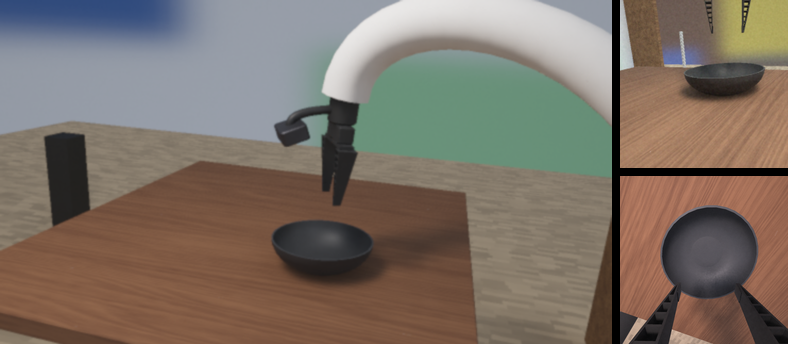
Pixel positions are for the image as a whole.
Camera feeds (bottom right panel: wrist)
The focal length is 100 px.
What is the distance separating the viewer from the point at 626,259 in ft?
0.726

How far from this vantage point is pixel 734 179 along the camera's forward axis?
0.631 feet

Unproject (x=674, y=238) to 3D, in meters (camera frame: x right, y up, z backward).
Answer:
(-0.055, 0.041, -0.194)

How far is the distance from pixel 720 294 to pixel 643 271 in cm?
18.1

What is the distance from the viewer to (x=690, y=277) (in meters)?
0.232

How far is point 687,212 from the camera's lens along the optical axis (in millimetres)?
158

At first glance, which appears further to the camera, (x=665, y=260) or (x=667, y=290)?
(x=667, y=290)

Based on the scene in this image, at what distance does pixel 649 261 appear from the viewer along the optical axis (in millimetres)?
228

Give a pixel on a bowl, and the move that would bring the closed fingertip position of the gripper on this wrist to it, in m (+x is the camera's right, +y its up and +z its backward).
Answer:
[709,251], offset (0.007, 0.049, -0.112)

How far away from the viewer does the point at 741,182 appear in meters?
0.195

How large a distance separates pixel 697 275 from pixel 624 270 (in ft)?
0.547

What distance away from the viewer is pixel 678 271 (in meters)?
0.218

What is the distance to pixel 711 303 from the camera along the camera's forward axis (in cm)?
28.2

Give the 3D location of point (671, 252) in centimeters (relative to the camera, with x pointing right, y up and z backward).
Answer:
(-6.4, 1.5, -20.2)

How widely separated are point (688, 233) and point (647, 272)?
0.134 m

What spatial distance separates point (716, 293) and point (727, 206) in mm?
177

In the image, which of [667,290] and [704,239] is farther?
[667,290]
